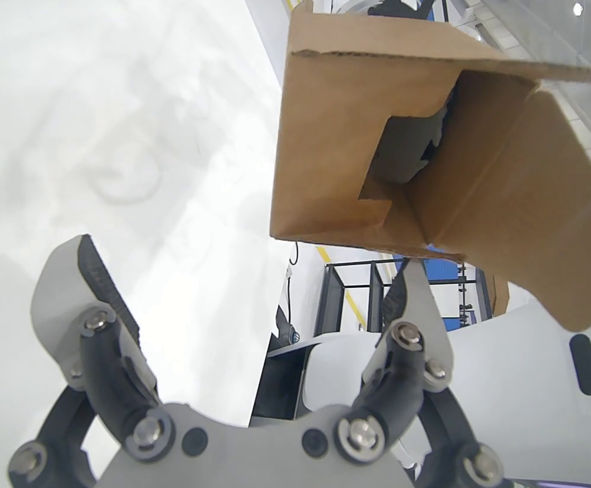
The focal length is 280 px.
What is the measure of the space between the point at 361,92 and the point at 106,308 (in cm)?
10.5

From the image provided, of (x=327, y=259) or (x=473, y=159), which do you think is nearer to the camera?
(x=473, y=159)

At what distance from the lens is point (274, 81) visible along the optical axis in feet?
1.923

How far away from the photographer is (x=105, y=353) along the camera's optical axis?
6.7cm

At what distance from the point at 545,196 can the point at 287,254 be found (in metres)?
0.495

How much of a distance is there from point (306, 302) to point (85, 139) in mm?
1927

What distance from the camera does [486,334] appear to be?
460mm

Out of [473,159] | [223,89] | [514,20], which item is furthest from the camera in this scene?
[514,20]

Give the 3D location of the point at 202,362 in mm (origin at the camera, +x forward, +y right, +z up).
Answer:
(325, -111, -142)

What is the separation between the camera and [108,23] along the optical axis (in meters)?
0.242

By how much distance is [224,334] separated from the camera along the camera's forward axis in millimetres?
370

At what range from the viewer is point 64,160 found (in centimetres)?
19.9

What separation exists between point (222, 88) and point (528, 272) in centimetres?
44.0

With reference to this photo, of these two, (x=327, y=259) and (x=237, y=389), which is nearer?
(x=237, y=389)

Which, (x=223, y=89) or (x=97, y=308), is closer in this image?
(x=97, y=308)

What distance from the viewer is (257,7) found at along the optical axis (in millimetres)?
1861

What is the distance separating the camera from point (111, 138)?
0.788 ft

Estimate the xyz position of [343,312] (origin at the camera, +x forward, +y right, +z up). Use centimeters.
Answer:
(268.6, 44.3, -63.2)

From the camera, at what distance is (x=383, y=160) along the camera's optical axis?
0.153 m

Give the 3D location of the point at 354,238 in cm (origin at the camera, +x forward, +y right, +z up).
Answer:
(14.3, 2.9, 0.3)

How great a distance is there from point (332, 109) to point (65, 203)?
220 mm

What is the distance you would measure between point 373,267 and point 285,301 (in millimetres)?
814

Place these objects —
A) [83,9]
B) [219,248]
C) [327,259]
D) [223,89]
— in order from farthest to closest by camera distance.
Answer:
[327,259], [223,89], [219,248], [83,9]
